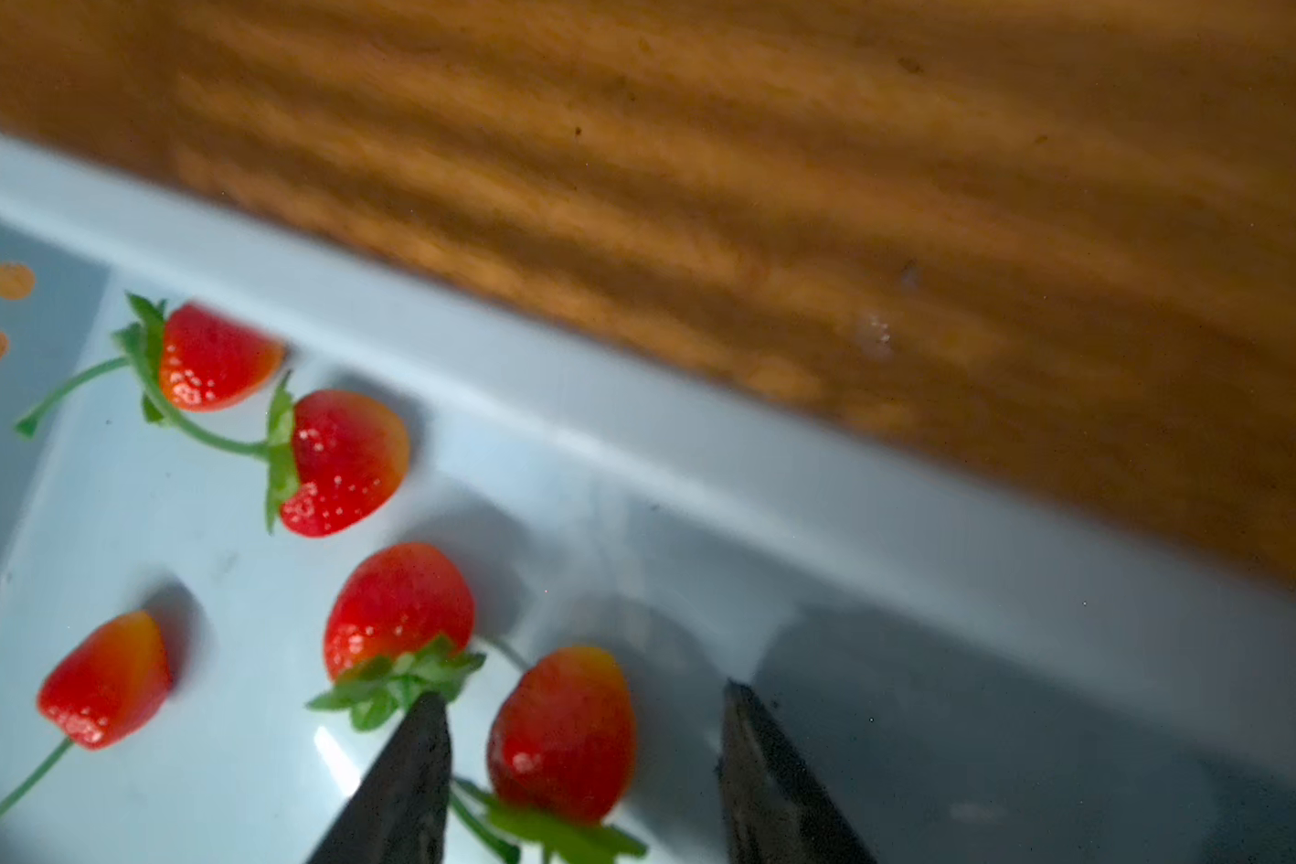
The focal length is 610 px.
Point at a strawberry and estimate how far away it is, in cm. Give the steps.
Location: (564, 740)
Endpoints: (493, 826), (635, 733)
Apparent size = √((635 − 493)² + (826 − 733)²) = 170 px
Real size ≈ 2.4 cm
Depth = focal length × real size ÷ apparent size = 610 × 2.4 ÷ 170 = 8.6 cm
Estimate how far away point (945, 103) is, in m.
0.104
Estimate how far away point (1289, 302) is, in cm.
8.7
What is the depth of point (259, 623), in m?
0.128
